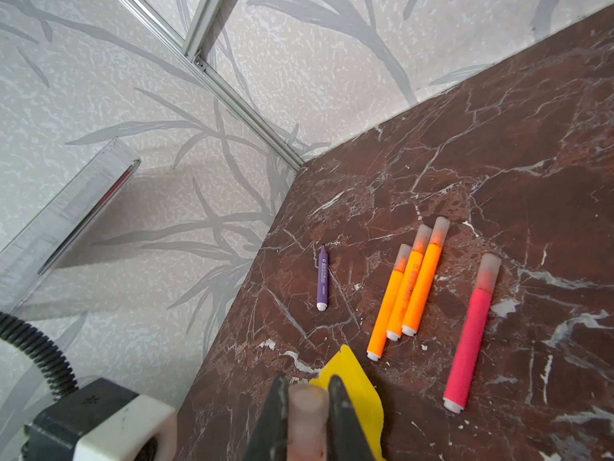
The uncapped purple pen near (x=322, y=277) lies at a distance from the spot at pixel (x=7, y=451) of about 61.0 cm.
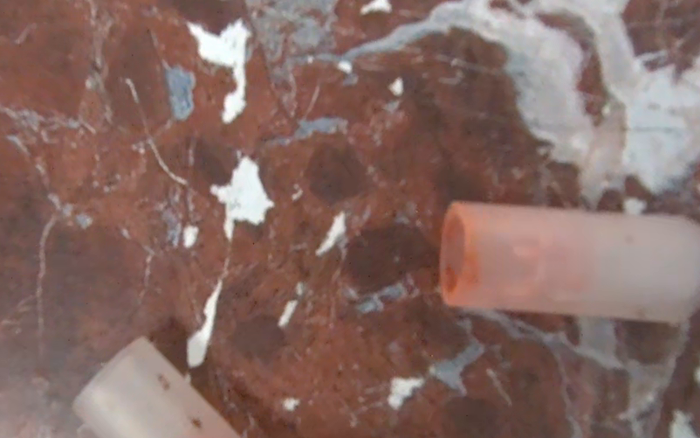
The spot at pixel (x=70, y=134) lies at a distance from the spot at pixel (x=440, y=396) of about 7.6 cm.
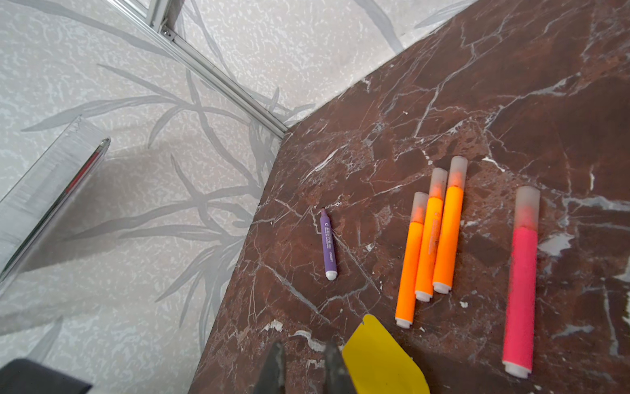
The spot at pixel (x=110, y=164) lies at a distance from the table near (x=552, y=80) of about 69.9 cm.
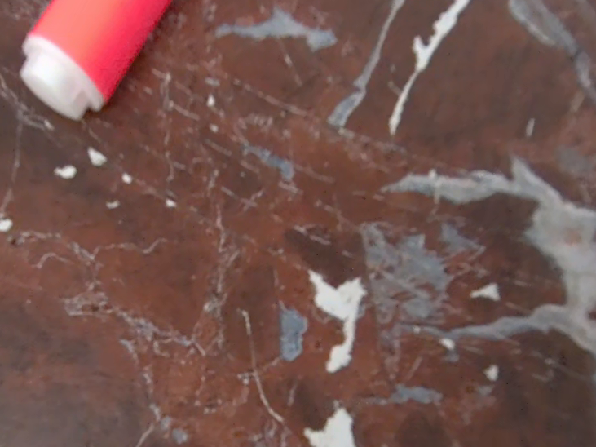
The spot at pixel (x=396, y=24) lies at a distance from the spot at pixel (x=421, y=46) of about 0.6 cm.
